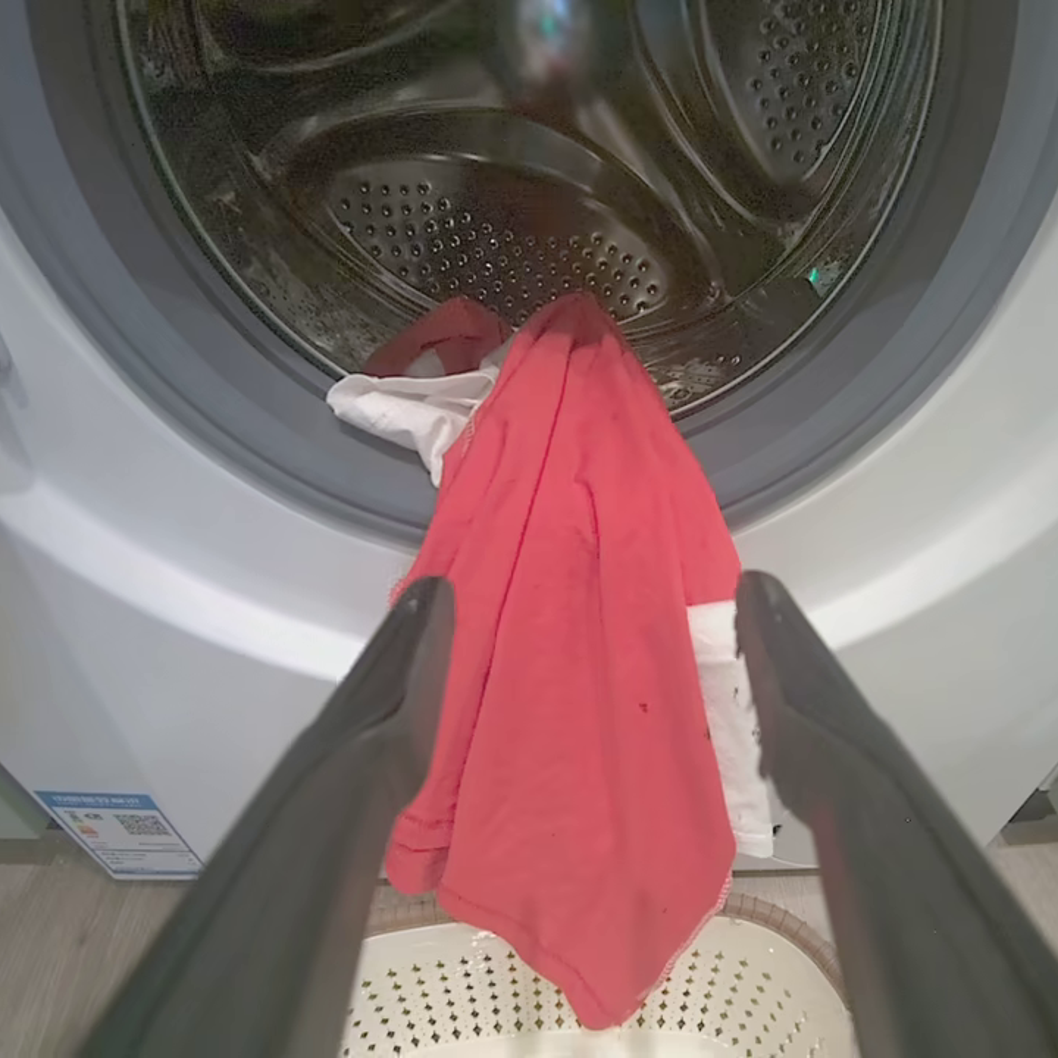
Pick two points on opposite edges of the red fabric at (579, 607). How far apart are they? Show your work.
Physical span ≈ 31.1 cm
Opposite edges: (550, 978), (603, 312)
Apparent span = √((603 − 550)² + (978 − 312)²) = 668 px
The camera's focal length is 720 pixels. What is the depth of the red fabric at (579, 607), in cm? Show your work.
Distance from the camera = focal length × physical span / apparent span = 720 × 31.1 / 668 = 33.5 cm
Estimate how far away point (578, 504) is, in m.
0.29
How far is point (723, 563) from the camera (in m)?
0.28
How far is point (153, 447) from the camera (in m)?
0.27
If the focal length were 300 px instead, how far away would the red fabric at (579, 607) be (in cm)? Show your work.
Distance from the camera = focal length × physical span / apparent span = 300 × 31.1 / 668 = 14.0 cm
